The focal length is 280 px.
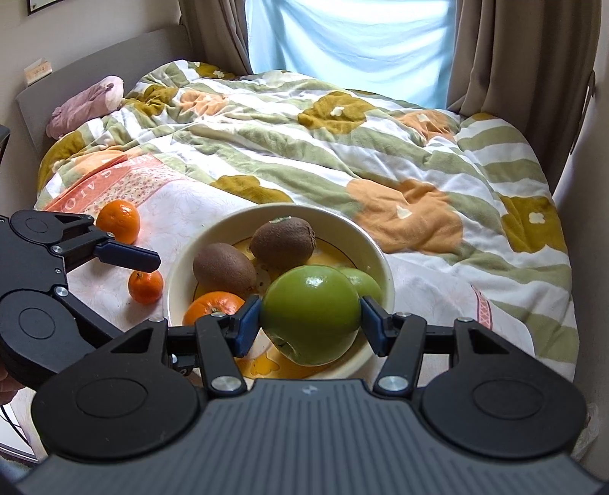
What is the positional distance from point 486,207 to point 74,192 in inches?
33.94

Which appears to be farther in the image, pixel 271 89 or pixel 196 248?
pixel 271 89

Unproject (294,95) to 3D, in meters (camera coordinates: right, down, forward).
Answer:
(-0.054, -0.556, 1.049)

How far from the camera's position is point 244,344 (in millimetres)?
100

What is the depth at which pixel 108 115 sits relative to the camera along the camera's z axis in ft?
3.023

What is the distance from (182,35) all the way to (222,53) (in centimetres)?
31.2

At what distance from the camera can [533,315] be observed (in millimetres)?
370

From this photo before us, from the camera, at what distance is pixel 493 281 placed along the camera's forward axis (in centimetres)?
44.9

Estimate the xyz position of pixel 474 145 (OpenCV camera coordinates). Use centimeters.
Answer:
(57.0, -30.3, 81.8)

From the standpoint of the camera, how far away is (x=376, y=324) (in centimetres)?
10.5

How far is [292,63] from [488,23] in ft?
3.578

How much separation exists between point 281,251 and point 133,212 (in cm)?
20.0

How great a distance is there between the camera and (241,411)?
48mm

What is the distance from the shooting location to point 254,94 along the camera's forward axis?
1.088 meters

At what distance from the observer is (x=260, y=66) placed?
149.5cm

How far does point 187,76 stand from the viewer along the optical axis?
1202 mm

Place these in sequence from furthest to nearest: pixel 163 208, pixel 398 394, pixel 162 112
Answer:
pixel 162 112 > pixel 163 208 > pixel 398 394

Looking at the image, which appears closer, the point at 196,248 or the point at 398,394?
the point at 398,394

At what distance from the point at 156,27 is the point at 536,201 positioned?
6.608ft

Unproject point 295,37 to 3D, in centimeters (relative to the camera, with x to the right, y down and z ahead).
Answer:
(-6.6, -108.4, 129.2)

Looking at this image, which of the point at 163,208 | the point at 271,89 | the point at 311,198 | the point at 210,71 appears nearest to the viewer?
the point at 163,208

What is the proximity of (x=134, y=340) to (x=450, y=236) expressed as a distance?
588 mm

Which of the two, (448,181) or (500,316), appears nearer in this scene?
(500,316)
